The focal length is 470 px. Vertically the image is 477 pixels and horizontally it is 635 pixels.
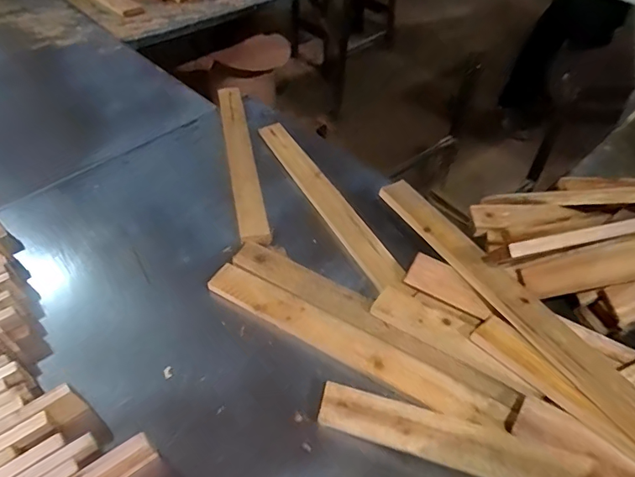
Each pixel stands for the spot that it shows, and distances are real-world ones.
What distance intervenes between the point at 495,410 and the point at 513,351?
0.07m

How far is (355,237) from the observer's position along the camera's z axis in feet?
2.54

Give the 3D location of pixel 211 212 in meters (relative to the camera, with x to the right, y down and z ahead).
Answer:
(-0.198, -0.049, 0.876)

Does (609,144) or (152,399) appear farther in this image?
(609,144)

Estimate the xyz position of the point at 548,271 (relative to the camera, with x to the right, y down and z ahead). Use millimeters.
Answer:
(318, 46, 645)

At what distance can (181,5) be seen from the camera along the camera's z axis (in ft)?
5.07

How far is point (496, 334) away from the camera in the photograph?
60.6 centimetres

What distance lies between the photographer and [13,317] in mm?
663

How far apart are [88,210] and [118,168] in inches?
4.45

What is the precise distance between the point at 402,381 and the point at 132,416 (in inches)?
13.76

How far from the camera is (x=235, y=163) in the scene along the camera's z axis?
93.4cm

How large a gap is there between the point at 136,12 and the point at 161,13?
0.266 ft

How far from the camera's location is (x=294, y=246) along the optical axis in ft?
2.57

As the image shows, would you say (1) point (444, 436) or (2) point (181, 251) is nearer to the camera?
(1) point (444, 436)

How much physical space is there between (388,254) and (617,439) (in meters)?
0.38

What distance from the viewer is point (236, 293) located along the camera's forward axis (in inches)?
27.96

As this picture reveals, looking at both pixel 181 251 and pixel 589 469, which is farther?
pixel 181 251

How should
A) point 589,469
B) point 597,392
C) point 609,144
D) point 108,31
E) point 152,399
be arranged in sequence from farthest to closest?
point 108,31, point 609,144, point 152,399, point 597,392, point 589,469

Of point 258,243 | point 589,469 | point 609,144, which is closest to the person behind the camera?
point 589,469

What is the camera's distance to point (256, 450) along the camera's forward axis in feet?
1.85

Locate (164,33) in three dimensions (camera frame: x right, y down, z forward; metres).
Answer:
(-0.483, -0.648, 1.481)

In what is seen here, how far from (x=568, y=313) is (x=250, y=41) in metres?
1.78

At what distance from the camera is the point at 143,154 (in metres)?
0.97
